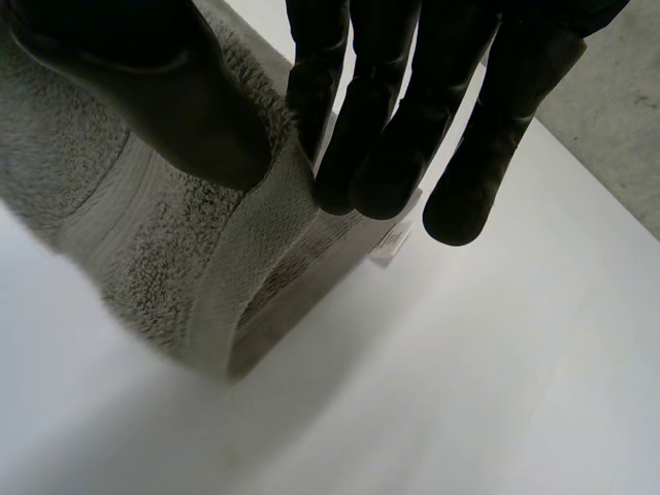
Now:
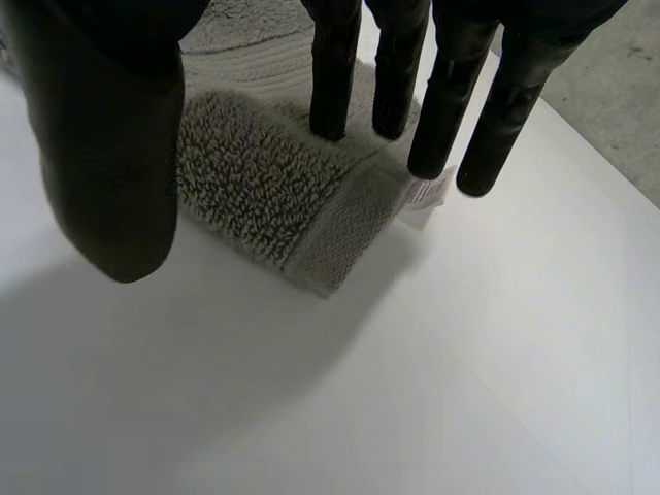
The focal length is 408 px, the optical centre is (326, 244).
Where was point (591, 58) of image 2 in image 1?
[600, 103]
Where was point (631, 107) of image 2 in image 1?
[638, 150]
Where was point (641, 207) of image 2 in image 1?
[639, 245]
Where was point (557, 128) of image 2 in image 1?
[562, 167]
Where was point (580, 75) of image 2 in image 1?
[590, 118]
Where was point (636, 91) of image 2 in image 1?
[643, 135]
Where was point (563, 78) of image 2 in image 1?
[575, 119]
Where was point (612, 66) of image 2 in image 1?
[619, 111]
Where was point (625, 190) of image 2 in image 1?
[625, 227]
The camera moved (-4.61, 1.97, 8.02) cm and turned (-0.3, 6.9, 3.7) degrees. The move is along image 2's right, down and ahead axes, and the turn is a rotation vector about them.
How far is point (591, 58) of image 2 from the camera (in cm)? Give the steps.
In image 1: (600, 103)
Lens distortion: small
Without the rotation = (600, 103) rotated by (0.3, -6.9, -3.7) degrees = (525, 95)
Shift in x = 525 - 591 = -66 px
Pixels from centre = 525 - 326 = 199 px
Depth = (focal length * move right - pixels from centre * move ahead) / shift = (408 * (-4.61) - 199 * 8.02) / (-66) = (-1880.88 - 1595.98) / (-66) = -3476.86 / (-66) = 52.7 cm
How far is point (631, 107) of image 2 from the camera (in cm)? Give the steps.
In image 1: (638, 150)
Lens distortion: small
Without the rotation = (638, 150) rotated by (0.3, -6.9, -3.7) degrees = (561, 138)
Shift in x = 561 - 631 = -70 px
Pixels from centre = 561 - 326 = 235 px
Depth = (focal length * move right - pixels from centre * move ahead) / shift = (408 * (-4.61) - 235 * 8.02) / (-70) = (-1880.88 - 1884.7) / (-70) = -3765.58 / (-70) = 53.8 cm
